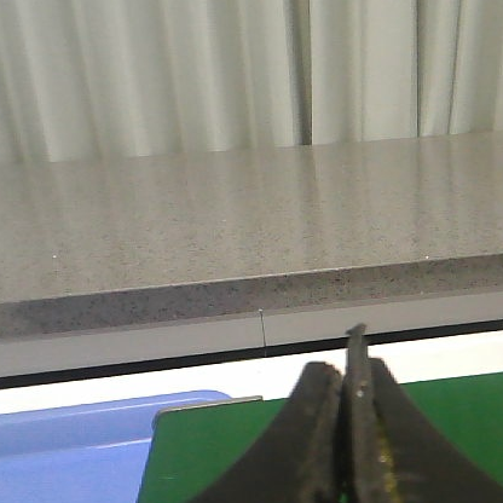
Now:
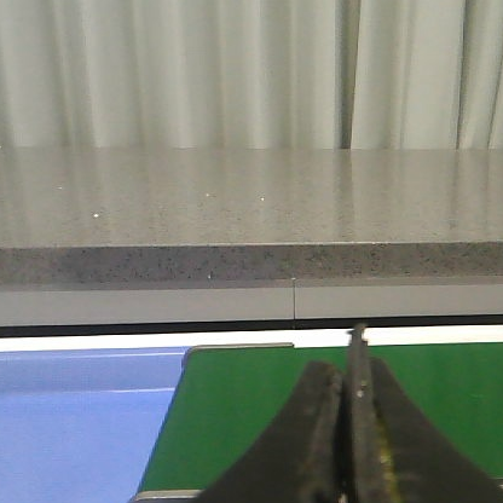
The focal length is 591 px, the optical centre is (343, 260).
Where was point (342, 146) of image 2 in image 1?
[303, 142]
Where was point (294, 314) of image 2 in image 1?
[264, 342]
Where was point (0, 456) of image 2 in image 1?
out of view
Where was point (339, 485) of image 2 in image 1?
on the gripper
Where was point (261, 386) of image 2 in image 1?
[232, 452]
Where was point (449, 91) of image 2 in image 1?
[406, 78]
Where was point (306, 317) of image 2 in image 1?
[276, 343]
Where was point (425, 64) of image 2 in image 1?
[380, 53]
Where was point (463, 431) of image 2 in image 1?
hidden
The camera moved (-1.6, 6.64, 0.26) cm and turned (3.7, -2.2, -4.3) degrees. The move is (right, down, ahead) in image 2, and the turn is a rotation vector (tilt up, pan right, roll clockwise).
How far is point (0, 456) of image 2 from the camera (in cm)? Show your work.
Same point in image 1: out of view, so can't triangulate
Depth ≈ 41.9 cm
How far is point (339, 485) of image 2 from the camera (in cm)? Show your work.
Same point in image 1: it moves with the camera, so can't triangulate
Depth ≈ 9.3 cm
